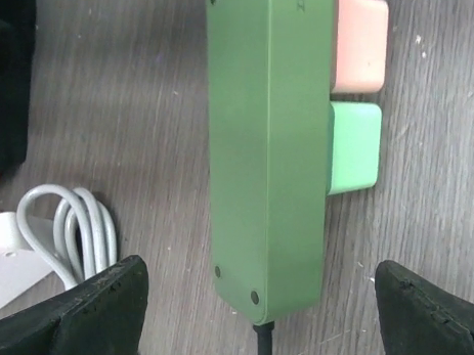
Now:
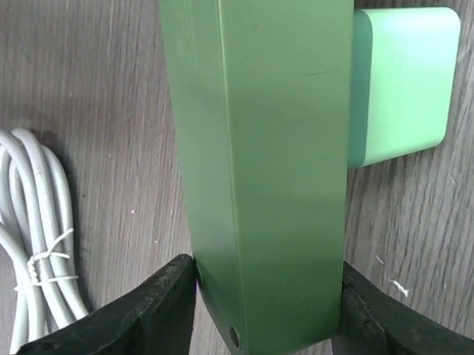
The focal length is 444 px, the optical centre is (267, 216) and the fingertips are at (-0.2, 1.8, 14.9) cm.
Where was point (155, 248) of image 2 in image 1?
[187, 275]
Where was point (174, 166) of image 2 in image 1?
[206, 211]
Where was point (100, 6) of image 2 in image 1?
[149, 102]
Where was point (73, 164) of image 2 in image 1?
[118, 216]
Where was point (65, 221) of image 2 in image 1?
[111, 258]
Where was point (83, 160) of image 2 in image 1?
[127, 212]
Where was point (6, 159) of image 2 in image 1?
[65, 210]
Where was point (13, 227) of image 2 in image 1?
[68, 264]
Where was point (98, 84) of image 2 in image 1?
[144, 155]
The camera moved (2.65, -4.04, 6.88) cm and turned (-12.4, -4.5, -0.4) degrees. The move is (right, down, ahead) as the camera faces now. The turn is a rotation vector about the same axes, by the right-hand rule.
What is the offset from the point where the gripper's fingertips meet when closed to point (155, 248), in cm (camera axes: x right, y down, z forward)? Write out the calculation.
Same point in image 1: (187, 275)
Lens distortion: small
With the camera's turn undone = (187, 275) rotated by (12.4, 4.5, 0.4) degrees = (223, 178)
Parallax in y = 178 - 248 = -70 px
Pixels from centre = 178 - 216 = -38 px
Depth = (focal length × move down - pixels from centre × move ahead) / parallax = (444 × (-4.04) - (-38) × 6.88) / (-70) = (-1793.76 - (-261.44)) / (-70) = -1532.32 / (-70) = 21.9 cm
Right of the camera = (x - centre x) × depth / focal length = (155 - 267) × 21.9 / 444 = -5.5 cm
Down from the camera = (y - centre y) × depth / focal length = (248 - 216) × 21.9 / 444 = 1.6 cm
Offset = (right, down, depth) - fingertips = (-5.5, 1.6, 21.9) - (-0.2, 1.8, 14.9) = (-5.3, -0.2, 7.0) cm
Between the fingers? no
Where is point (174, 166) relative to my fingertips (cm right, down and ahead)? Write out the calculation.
Same point in image 1: (206, 211)
Lens distortion: small
With the camera's turn undone = (206, 211) rotated by (12.4, 4.5, 0.4) degrees = (241, 113)
Parallax in x = 241 - 174 = 67 px
Pixels from centre = 241 - 267 = -26 px
Depth = (focal length × move right - pixels from centre × move ahead) / parallax = (444 × 2.65 - (-26) × 6.88) / 67 = (1176.6 - (-178.88)) / 67 = 1355.48 / 67 = 20.2 cm
Right of the camera = (x - centre x) × depth / focal length = (174 - 267) × 20.2 / 444 = -4.2 cm
Down from the camera = (y - centre y) × depth / focal length = (166 - 216) × 20.2 / 444 = -2.3 cm
Offset = (right, down, depth) - fingertips = (-4.2, -2.3, 20.2) - (-0.2, 1.8, 14.9) = (-4.0, -4.1, 5.3) cm
Between the fingers? no
